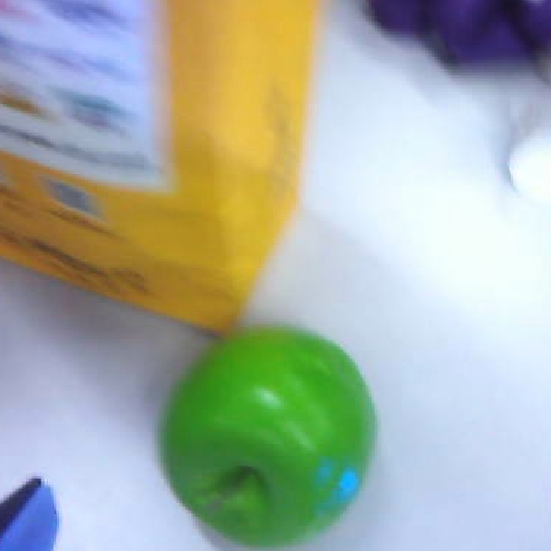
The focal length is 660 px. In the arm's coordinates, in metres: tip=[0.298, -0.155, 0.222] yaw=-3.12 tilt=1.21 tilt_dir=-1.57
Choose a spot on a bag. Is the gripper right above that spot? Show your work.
Bag: at (107, 75)
Going straight down, the gripper lands: below the picture
Offset right in the picture ≈ -0.066 m
Offset up in the picture ≈ 0.124 m
Picture right, in the arm's axes = (cos(yaw), sin(yaw)) = (cos(-3.12), sin(-3.12)) = (-1.000, -0.022)
Picture up, in the arm's axes = (-sin(yaw), cos(yaw)) = (0.022, -1.000)
Move = offset right × picture right + offset up × picture up = -0.066 × (-1.000, -0.022) + 0.124 × (0.022, -1.000) = (0.069, -0.123) m
New position = tip + move = (0.298, -0.155) + (0.069, -0.123) = (0.367, -0.278) m
Length of the move = √(0.069² + (-0.123)²) = 0.141 m
Lined up (within 0.02 m)? 0.141 ≥ 0.02, so no
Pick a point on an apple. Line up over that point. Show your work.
Apple: at (268, 433)
Going straight down, the gripper lands: below the picture
Offset right in the picture ≈ -0.016 m
Offset up in the picture ≈ 0.058 m
Picture right, in the arm's axes = (cos(yaw), sin(yaw)) = (cos(-3.12), sin(-3.12)) = (-1.000, -0.022)
Picture up, in the arm's axes = (-sin(yaw), cos(yaw)) = (0.022, -1.000)
Move = offset right × picture right + offset up × picture up = -0.016 × (-1.000, -0.022) + 0.058 × (0.022, -1.000) = (0.017, -0.058) m
New position = tip + move = (0.298, -0.155) + (0.017, -0.058) = (0.315, -0.213) m
Length of the move = √(0.017² + (-0.058)²) = 0.060 m
Already lined up (within 0.02 m)? 0.060 ≥ 0.02, so no
